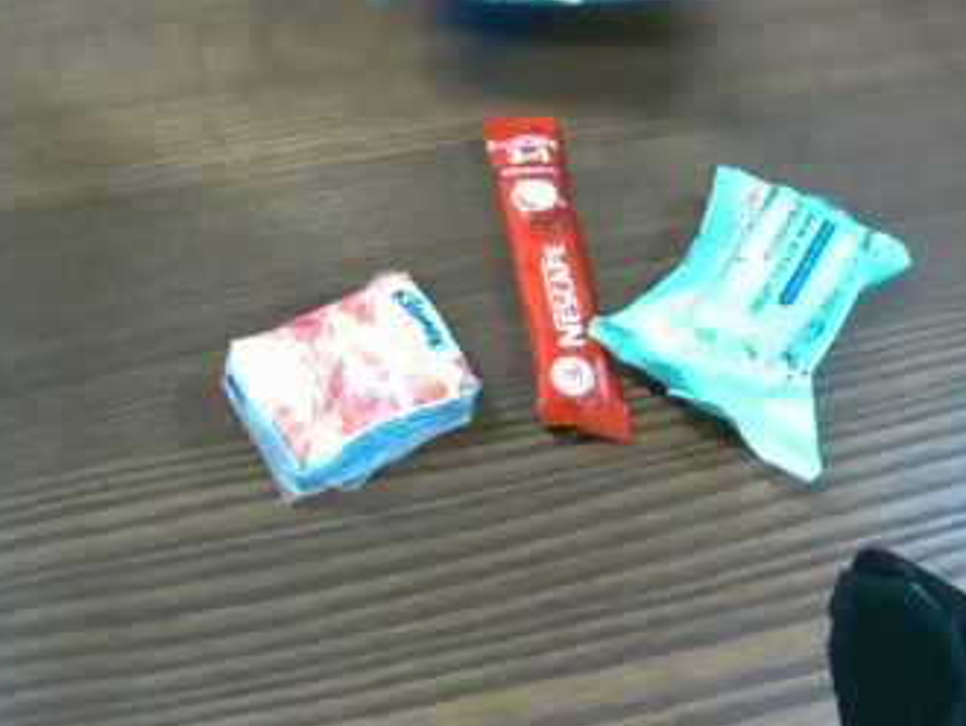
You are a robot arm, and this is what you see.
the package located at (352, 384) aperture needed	7 centimetres.
